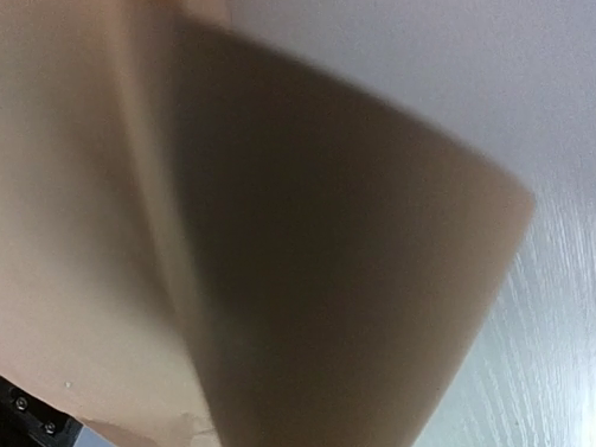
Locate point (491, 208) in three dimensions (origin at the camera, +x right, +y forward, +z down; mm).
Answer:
(38, 74, -3)

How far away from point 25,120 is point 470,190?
0.320ft

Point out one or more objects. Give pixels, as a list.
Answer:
- paper [207, 251]

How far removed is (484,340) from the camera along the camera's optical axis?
0.318 feet

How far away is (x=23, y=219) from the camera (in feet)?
0.291

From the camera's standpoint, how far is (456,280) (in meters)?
0.084

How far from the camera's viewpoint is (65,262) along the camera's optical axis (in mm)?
95

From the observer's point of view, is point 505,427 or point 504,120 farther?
point 505,427

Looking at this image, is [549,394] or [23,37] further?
[549,394]

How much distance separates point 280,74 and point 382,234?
37 millimetres

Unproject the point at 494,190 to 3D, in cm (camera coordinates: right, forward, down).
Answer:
(3.7, 7.2, -0.7)

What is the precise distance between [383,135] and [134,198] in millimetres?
55

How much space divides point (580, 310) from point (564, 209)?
27 millimetres

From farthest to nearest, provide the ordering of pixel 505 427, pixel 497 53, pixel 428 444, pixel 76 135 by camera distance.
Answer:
1. pixel 428 444
2. pixel 505 427
3. pixel 76 135
4. pixel 497 53

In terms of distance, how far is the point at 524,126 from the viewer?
6.3 centimetres

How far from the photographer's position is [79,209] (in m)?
0.088

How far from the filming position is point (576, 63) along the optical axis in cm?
5.2

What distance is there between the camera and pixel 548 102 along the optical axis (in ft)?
0.191
